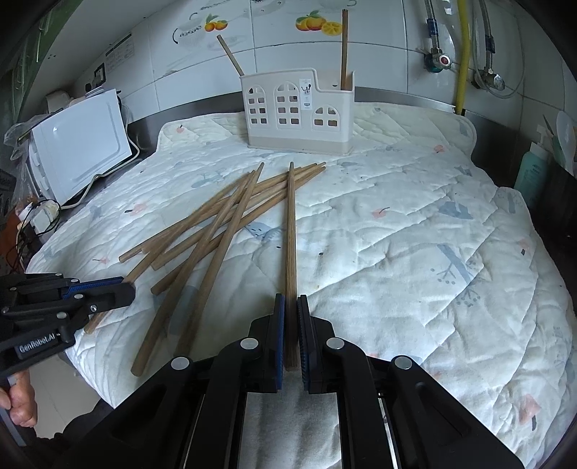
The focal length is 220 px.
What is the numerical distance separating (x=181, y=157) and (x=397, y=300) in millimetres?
449

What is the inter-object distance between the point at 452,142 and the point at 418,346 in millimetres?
454

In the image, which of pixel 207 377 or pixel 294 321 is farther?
pixel 294 321

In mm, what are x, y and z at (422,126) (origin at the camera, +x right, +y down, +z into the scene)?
(270, -239, 339)

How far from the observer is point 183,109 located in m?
0.462

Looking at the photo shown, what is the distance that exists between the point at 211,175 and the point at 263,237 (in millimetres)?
170

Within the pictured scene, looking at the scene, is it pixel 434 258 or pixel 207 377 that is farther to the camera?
pixel 434 258

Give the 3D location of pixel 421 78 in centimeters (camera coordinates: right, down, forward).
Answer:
(27.7, -34.6, 29.6)

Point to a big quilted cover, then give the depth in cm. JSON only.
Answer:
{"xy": [396, 223], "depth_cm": 18.0}

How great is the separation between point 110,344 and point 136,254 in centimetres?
9.5

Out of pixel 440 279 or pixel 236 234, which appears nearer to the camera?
pixel 440 279

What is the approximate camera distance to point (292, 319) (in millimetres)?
119

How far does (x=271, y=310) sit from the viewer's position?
12.7cm

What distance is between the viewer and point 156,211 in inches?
9.04

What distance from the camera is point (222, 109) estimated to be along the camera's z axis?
44.3cm

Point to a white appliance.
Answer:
(78, 148)

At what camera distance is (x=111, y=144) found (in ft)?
1.445

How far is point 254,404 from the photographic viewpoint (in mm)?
84

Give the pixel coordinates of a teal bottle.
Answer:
(534,173)

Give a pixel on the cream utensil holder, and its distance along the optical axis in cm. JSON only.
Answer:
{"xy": [296, 111], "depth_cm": 30.3}

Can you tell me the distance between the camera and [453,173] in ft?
0.884
